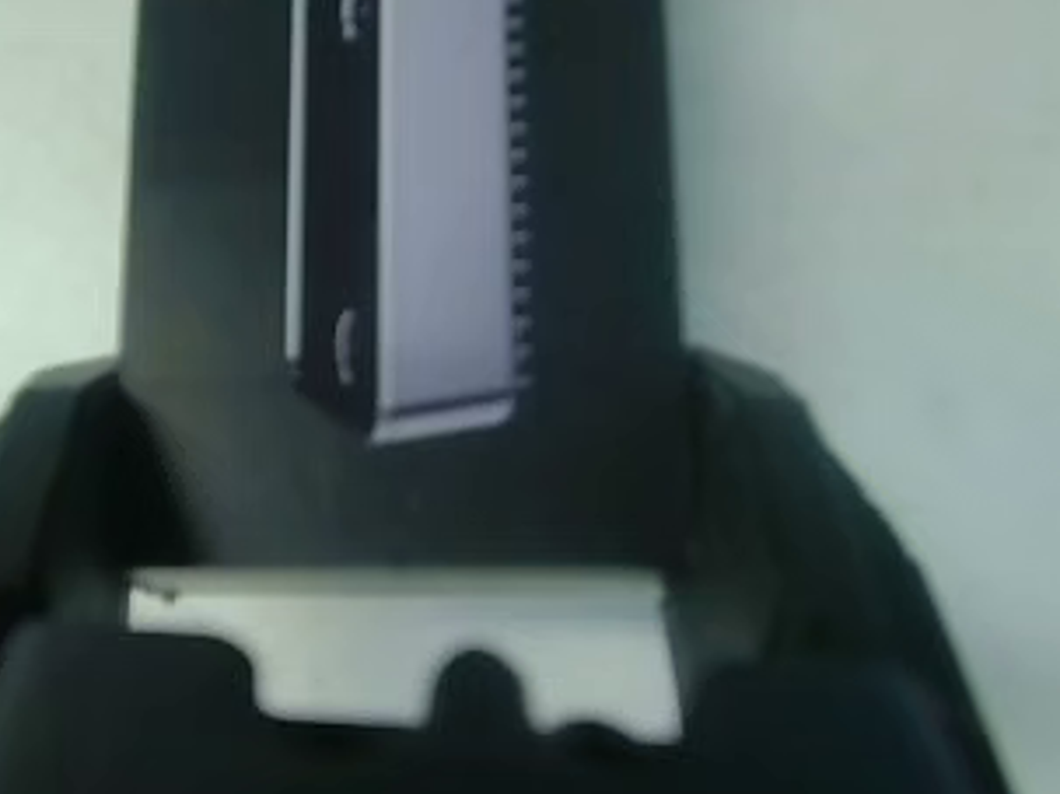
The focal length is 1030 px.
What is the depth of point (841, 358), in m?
0.15
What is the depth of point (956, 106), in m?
0.15
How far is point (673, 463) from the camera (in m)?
0.10
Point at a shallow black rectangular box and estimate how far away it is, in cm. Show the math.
Location: (404, 295)
Endpoints: (138, 90), (662, 90)
Apparent span = 662 − 138 = 524 px
Physical span ≈ 5.4 cm
Distance = focal length × physical span ÷ apparent span = 1030 × 5.4 ÷ 524 = 10.6 cm
